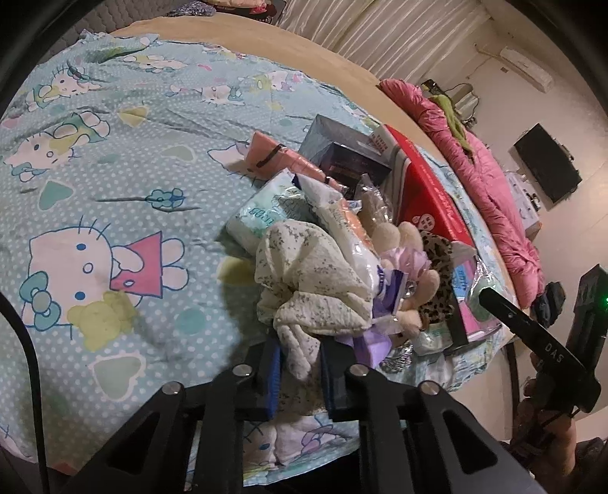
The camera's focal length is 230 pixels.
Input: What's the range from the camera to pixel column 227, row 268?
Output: 14.7 cm
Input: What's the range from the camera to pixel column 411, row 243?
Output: 16.8 cm
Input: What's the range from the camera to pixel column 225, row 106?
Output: 23.5 cm
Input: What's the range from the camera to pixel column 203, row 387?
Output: 7.1 cm
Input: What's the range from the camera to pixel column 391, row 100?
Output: 90.1 cm
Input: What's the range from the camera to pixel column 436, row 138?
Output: 82.7 cm
